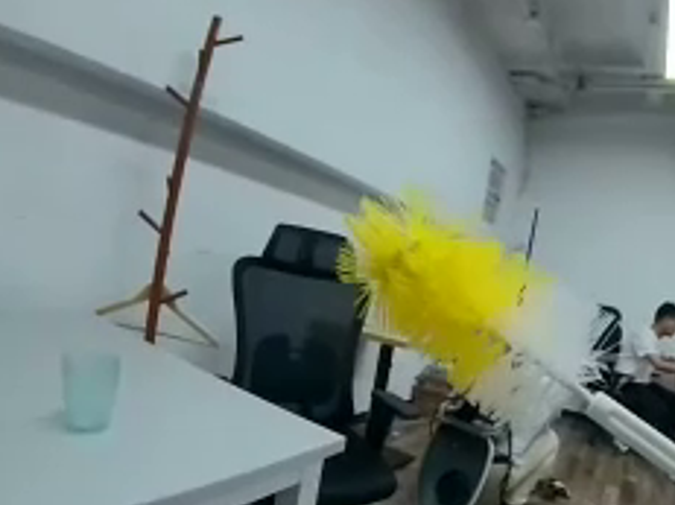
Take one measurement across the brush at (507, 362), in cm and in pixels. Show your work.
True span: about 5.1 cm
Opposite edges: (476, 401), (564, 292)
Span in pixels = sqrt((564 - 476)^2 + (401 - 292)^2) = 140 px
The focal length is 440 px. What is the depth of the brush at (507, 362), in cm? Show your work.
Depth = focal length * true span / span in pixels = 440 * 5.1 / 140 = 16.0 cm
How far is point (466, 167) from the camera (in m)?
3.13
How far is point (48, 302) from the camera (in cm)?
113.9
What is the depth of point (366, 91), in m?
2.05
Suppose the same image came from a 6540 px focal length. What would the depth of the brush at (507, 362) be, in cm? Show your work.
Depth = focal length * true span / span in pixels = 6540 * 5.1 / 140 = 238.2 cm
